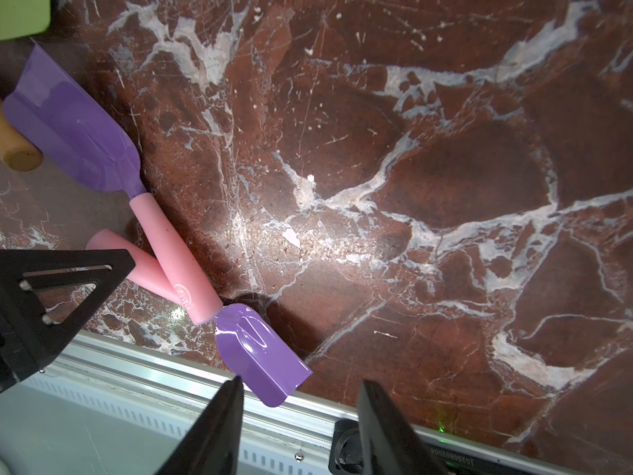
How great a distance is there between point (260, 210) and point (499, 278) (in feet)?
0.537

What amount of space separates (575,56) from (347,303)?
0.175 m

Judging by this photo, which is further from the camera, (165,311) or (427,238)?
(165,311)

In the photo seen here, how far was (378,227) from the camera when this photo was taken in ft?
0.593

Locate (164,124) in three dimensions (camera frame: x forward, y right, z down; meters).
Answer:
(0.182, -0.108, -0.074)

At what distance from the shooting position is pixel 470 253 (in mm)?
176

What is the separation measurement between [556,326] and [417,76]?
6.76 inches

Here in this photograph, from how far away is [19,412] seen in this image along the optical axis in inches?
15.68

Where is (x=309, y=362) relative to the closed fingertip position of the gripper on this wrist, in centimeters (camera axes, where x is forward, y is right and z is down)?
(14.2, -0.1, 5.2)

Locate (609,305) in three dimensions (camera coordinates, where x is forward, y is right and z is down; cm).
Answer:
(17.2, 17.5, 3.8)

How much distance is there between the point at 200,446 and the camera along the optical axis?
62 mm

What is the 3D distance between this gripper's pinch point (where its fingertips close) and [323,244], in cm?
10.9

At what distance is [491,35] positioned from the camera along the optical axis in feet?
0.445

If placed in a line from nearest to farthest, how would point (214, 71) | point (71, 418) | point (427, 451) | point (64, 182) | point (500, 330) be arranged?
point (427, 451) < point (214, 71) < point (500, 330) < point (64, 182) < point (71, 418)

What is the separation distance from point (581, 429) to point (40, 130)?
44.3 centimetres

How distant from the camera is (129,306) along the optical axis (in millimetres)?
257

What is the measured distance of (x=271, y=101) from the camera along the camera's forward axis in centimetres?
16.4

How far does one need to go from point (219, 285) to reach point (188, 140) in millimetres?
111

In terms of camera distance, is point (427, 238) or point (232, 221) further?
point (232, 221)

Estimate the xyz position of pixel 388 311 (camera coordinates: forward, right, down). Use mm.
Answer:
(203, 53, 52)

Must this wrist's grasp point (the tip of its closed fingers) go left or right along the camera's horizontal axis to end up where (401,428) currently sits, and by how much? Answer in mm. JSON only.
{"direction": "right", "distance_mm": 28}

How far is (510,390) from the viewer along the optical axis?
208mm

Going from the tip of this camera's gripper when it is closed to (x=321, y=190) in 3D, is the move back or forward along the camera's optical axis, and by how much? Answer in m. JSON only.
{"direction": "forward", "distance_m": 0.084}

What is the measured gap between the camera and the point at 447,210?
0.555 feet

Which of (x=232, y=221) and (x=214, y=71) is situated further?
(x=232, y=221)

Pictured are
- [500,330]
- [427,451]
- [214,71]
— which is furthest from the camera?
[500,330]

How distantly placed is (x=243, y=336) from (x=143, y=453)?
0.299 m
